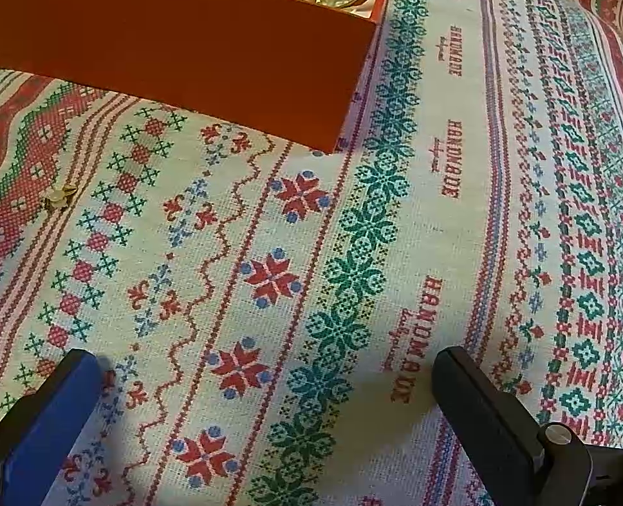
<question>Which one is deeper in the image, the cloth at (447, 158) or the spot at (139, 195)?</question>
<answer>cloth at (447, 158)</answer>
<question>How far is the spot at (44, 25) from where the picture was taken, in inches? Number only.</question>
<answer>4.0</answer>
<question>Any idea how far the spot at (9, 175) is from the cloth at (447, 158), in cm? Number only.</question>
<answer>16.4</answer>
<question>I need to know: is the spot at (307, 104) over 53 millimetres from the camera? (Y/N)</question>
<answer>Y.</answer>
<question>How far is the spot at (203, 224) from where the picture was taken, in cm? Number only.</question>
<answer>11.9</answer>
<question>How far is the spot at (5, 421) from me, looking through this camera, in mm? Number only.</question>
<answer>62</answer>
